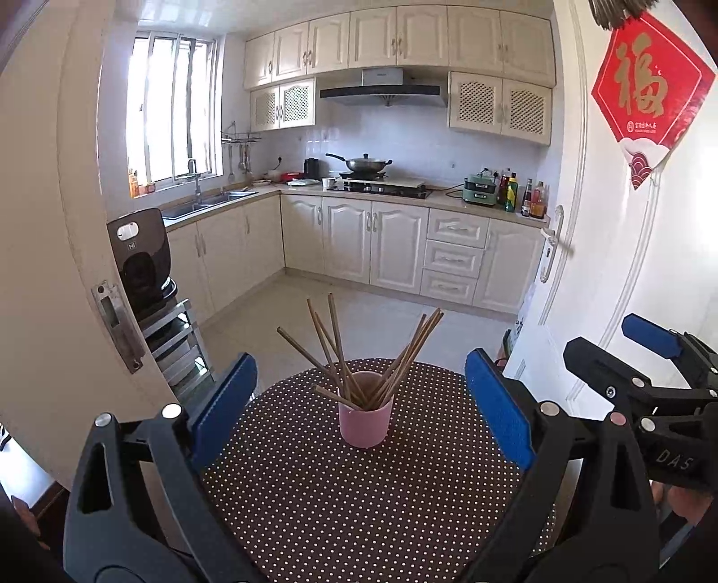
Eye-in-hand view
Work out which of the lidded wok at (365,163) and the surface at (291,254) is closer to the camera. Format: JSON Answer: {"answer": "lidded wok at (365,163)"}
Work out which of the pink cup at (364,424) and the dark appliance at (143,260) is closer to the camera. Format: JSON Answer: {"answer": "pink cup"}
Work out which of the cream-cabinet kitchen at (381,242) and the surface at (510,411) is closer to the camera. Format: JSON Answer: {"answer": "surface at (510,411)"}
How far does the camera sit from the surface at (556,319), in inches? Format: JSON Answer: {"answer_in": 25.0}
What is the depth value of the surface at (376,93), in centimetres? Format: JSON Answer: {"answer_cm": 160.8}
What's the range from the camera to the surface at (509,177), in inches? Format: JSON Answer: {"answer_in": 69.1}
